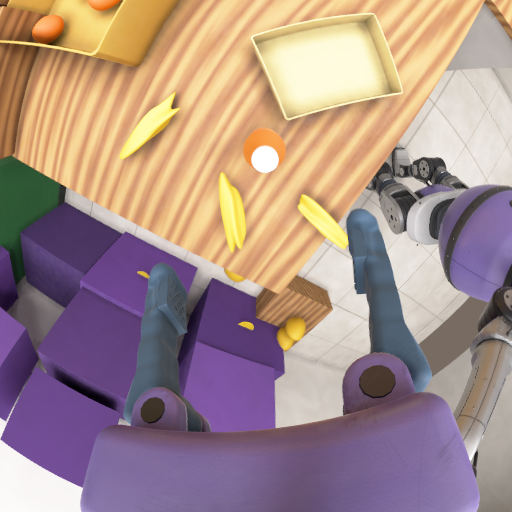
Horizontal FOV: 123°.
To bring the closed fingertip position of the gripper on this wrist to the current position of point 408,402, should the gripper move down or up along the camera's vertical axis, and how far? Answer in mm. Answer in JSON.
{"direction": "down", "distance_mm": 27}

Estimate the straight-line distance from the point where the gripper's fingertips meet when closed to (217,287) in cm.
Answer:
163.3

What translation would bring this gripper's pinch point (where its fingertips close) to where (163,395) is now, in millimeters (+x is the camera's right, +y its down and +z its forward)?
(-31, 43, -74)

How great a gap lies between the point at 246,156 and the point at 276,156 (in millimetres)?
90

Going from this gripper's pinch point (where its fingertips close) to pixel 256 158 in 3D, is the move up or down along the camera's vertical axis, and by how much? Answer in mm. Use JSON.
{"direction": "up", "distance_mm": 122}

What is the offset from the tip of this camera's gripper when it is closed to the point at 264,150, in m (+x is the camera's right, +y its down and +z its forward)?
(0.008, -0.131, 0.140)

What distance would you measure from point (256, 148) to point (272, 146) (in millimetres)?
37

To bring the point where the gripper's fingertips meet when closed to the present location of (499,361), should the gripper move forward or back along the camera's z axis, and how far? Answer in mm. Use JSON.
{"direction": "forward", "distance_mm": 57}

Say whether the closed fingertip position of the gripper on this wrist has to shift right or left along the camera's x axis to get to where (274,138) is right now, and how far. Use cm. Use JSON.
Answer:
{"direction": "right", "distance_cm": 2.6}

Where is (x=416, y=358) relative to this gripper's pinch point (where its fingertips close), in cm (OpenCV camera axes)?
(4.1, 2.7, -8.6)

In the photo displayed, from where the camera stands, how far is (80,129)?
0.462 meters

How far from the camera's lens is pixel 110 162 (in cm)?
52.1

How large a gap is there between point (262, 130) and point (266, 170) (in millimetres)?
105

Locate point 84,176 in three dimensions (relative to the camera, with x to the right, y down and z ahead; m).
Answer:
(-0.493, -0.229, 0.537)

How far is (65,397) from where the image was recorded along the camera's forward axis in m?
0.646

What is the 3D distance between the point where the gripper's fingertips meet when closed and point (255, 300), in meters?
1.745

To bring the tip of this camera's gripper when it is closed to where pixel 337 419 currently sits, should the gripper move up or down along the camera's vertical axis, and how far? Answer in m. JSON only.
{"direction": "down", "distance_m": 0.031}

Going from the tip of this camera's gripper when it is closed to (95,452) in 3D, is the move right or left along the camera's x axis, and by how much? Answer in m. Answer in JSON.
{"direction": "left", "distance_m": 0.042}

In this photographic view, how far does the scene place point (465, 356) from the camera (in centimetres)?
247.6

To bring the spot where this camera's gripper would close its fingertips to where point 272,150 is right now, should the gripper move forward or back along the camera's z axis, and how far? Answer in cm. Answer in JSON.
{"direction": "forward", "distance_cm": 14.0}
